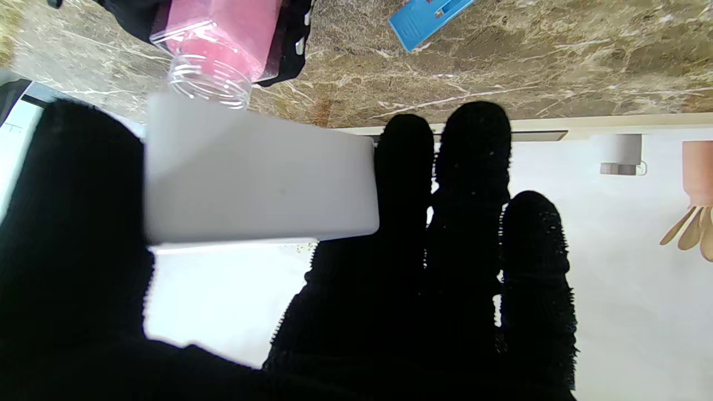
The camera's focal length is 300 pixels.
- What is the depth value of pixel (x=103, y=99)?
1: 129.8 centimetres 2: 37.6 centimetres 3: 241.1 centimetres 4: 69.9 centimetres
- 4
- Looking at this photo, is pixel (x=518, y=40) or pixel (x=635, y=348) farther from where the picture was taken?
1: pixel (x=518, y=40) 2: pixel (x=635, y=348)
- 2
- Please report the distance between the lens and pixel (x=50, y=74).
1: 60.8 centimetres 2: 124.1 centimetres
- 1
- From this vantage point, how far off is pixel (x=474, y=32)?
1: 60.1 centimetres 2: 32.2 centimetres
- 2
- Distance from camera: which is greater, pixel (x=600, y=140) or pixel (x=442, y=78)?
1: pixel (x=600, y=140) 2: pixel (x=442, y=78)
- 1
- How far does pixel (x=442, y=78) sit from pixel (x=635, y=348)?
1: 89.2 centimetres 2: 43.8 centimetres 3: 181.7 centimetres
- 2
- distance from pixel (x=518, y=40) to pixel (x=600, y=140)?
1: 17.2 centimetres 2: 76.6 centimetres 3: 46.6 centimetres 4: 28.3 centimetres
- 4
